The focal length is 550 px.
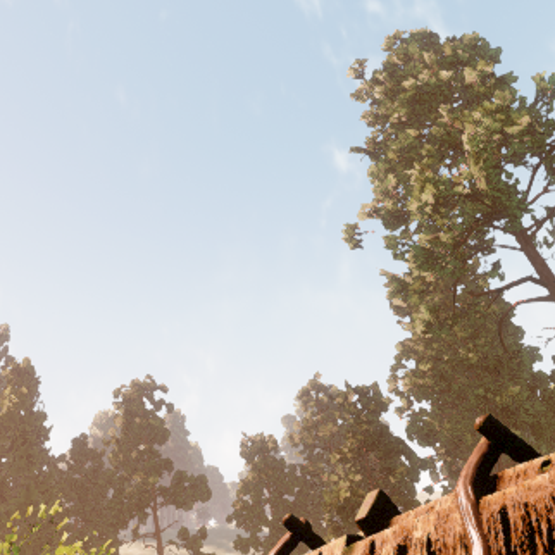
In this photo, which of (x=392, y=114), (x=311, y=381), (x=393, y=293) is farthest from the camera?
(x=311, y=381)

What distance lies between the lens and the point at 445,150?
135 ft

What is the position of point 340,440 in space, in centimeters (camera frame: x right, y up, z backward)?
(584, -1677, -5771)

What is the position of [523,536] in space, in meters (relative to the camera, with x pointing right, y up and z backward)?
(1.22, -1.35, -3.08)

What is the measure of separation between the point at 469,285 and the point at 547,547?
165 feet

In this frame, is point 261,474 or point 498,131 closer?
point 498,131

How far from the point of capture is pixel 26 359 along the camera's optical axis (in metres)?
54.8

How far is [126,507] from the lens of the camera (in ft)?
151

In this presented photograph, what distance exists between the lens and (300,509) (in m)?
51.5

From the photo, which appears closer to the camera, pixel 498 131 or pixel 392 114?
pixel 498 131

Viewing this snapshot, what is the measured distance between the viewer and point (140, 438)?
53.1 metres

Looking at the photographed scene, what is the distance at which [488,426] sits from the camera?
3908 millimetres

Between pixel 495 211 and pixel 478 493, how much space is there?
3890 centimetres

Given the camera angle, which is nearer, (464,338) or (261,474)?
(464,338)

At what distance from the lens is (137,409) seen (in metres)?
53.3

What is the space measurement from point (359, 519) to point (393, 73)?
164 ft

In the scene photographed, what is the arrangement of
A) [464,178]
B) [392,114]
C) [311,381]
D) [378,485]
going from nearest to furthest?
[464,178]
[378,485]
[392,114]
[311,381]

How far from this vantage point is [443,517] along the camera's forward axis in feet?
12.0

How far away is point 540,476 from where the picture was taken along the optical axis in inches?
130

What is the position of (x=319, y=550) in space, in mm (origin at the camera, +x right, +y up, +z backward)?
(299, -2188, -4439)

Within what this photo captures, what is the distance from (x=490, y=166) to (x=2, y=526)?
4845 centimetres

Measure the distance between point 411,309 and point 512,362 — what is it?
10.6 meters

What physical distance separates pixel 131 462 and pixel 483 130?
40.0 meters
